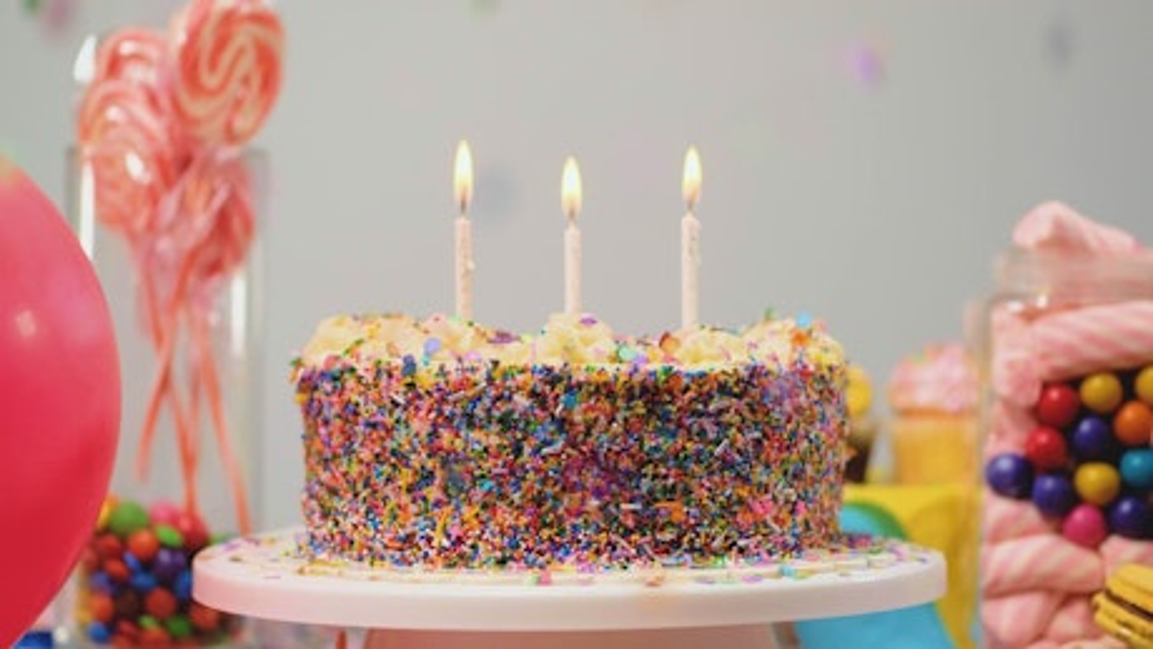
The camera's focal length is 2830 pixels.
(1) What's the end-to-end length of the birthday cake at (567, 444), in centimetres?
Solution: The maximum extent of the birthday cake at (567, 444) is roughly 19 cm.
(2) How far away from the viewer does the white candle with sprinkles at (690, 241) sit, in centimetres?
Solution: Along the camera's viewing axis, the white candle with sprinkles at (690, 241) is 109 cm out.
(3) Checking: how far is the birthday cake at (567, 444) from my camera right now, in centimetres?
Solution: From where the picture was taken, the birthday cake at (567, 444) is about 101 cm away.
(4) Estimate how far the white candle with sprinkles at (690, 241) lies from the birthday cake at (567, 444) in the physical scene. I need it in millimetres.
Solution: The white candle with sprinkles at (690, 241) lies at a distance from the birthday cake at (567, 444) of about 117 mm.
